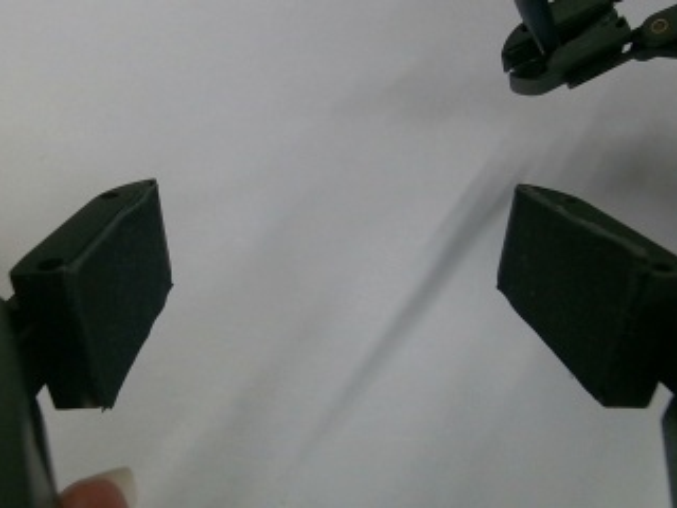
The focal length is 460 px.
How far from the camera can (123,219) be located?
83 millimetres

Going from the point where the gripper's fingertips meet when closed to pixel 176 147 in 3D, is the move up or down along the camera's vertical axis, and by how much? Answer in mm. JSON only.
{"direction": "up", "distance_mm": 48}

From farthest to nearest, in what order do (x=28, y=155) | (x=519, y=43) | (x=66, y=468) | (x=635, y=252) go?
(x=28, y=155) → (x=519, y=43) → (x=66, y=468) → (x=635, y=252)

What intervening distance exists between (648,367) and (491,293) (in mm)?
138

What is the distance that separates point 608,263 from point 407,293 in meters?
0.13

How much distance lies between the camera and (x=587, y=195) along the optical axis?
10.28 inches

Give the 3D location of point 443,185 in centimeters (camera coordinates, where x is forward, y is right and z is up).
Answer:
(24.3, 5.4, 3.6)

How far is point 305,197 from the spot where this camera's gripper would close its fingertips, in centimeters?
11.8

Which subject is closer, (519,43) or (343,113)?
(519,43)

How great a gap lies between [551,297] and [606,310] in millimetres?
13

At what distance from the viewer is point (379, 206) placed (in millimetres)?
228

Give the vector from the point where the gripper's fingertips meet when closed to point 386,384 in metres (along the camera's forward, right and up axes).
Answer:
(0.078, 0.021, -0.057)

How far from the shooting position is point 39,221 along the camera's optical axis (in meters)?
0.19

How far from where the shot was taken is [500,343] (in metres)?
0.20

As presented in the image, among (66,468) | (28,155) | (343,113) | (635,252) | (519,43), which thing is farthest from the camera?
(343,113)

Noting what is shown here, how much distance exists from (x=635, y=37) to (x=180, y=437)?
21.9 cm

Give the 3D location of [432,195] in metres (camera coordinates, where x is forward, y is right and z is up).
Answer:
(0.239, 0.048, 0.030)

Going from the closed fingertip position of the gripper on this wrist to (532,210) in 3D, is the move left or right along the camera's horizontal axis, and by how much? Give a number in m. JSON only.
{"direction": "right", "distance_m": 0.042}

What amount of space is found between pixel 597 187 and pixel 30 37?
1.065ft

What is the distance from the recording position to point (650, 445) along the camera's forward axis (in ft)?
0.65

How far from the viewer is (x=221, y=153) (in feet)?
0.74

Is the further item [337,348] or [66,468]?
[337,348]

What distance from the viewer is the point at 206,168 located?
220 millimetres

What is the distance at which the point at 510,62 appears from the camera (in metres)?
0.19

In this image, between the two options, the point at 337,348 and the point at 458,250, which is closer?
the point at 337,348

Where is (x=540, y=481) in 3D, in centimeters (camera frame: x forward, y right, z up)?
(18.0, 7.7, -8.7)

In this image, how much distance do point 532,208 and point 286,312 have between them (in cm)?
11.8
